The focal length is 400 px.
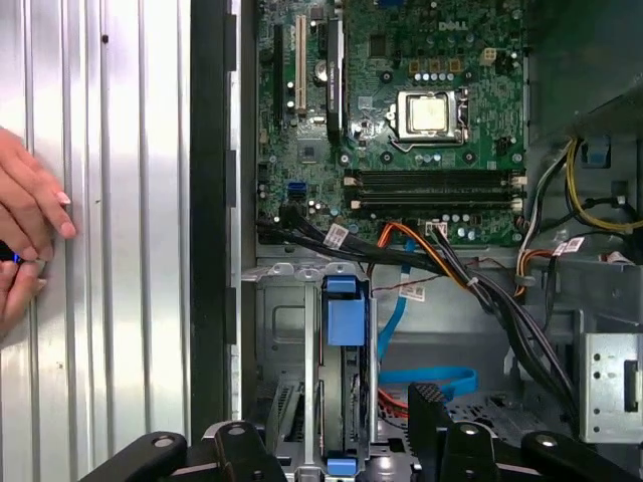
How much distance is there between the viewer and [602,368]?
0.716 ft

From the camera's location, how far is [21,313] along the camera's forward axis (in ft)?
1.233

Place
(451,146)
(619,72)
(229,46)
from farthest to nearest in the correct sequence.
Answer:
1. (451,146)
2. (619,72)
3. (229,46)

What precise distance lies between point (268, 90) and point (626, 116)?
29.1 cm

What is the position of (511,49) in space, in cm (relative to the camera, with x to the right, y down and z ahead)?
(17.7, -18.2, 36.4)

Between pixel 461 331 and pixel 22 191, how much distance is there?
43.9cm

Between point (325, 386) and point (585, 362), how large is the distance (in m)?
0.147

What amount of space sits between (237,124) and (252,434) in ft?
0.556

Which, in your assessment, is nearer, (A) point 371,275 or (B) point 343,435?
(B) point 343,435

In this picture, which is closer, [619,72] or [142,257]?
[619,72]

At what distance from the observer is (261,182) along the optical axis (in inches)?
14.49

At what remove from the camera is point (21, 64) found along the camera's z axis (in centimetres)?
40.6

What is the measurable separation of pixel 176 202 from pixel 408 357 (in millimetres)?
277

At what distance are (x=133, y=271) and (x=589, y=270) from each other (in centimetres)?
39.6

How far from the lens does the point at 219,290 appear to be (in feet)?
0.712

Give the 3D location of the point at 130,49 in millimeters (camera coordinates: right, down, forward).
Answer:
(-194, -202, 403)

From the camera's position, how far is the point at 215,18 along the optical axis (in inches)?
8.52

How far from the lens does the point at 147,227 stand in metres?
0.401

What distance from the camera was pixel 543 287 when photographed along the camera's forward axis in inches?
12.52

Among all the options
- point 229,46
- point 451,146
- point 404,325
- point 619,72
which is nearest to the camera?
point 229,46

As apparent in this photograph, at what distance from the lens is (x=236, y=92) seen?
0.730 feet

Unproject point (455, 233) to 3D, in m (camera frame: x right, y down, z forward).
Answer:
(0.124, -0.012, 0.365)

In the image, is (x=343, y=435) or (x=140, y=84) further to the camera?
(x=140, y=84)
